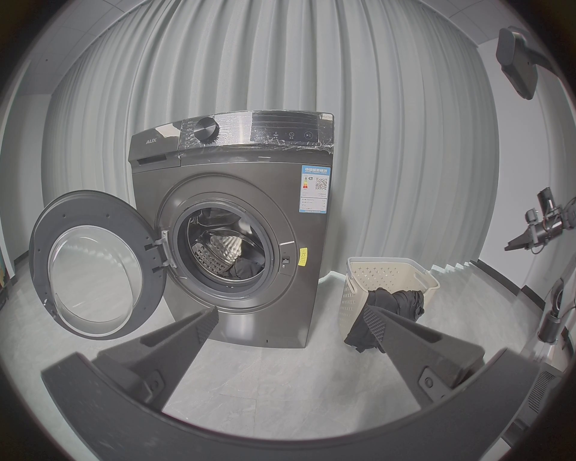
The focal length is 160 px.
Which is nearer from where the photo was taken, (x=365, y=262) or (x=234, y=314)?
(x=234, y=314)

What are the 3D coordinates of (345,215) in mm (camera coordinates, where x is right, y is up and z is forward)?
(377, 96, 988)

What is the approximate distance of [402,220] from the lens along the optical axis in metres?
0.944

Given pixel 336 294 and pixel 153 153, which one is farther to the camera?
pixel 336 294

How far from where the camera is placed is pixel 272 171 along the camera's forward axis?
33.9 cm

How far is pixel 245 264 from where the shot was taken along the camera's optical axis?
1.944ft

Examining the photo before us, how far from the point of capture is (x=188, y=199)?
37.7 centimetres

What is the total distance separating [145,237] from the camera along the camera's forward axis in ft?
1.136

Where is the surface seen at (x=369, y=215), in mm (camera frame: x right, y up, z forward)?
(522, 93, 921)

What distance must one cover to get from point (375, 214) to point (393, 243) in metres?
0.284

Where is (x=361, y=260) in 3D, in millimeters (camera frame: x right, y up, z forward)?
(348, -146, 686)

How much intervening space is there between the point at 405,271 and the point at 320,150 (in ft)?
2.457

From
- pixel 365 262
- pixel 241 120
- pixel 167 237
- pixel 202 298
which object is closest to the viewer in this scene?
pixel 241 120

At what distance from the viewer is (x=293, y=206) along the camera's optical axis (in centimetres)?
36.8

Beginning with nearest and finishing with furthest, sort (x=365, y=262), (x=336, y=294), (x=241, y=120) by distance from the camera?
(x=241, y=120)
(x=365, y=262)
(x=336, y=294)

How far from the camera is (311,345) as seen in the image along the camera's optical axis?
0.601 m

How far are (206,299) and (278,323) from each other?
0.270 metres

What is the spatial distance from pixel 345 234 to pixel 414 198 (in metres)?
0.551

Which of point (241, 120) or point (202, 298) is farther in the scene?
point (202, 298)

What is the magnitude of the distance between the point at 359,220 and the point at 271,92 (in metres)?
0.919

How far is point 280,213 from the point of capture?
0.379 meters

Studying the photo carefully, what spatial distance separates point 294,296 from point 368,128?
3.179 ft

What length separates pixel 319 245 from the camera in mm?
401
